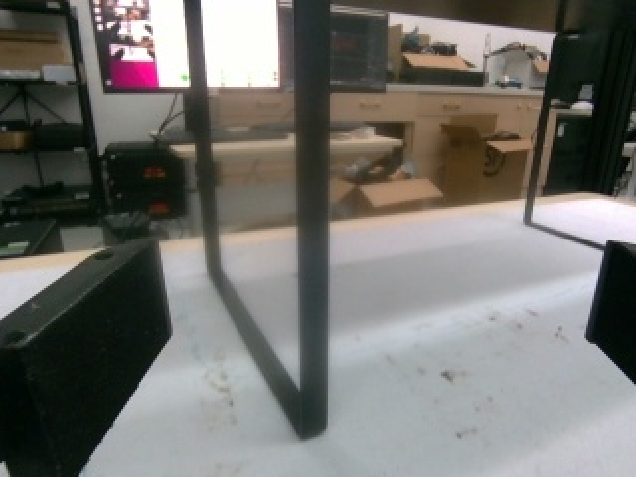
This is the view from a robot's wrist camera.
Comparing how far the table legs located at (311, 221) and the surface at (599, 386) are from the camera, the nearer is the table legs located at (311, 221).
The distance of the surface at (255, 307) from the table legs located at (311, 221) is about 15.9 cm.
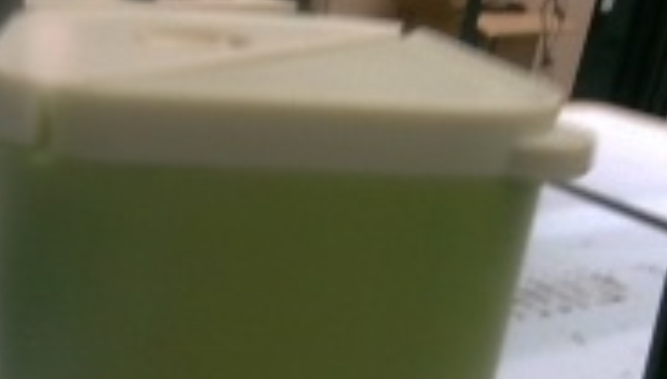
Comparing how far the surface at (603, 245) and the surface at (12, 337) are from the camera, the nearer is the surface at (12, 337).
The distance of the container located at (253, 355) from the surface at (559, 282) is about 31.0 cm.
